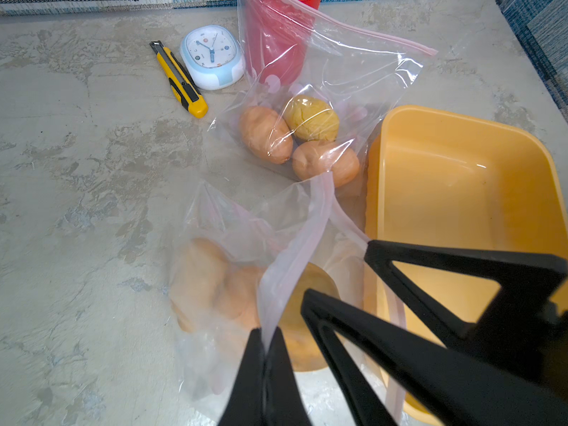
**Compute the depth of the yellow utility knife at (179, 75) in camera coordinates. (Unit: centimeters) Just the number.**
37

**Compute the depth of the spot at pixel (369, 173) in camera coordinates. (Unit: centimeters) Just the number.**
35

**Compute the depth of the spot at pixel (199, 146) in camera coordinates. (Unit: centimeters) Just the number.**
36

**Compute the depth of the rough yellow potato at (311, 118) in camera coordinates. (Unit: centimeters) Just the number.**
33

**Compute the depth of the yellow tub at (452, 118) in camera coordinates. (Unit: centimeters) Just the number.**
35

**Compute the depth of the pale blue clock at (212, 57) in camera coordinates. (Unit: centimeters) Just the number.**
38

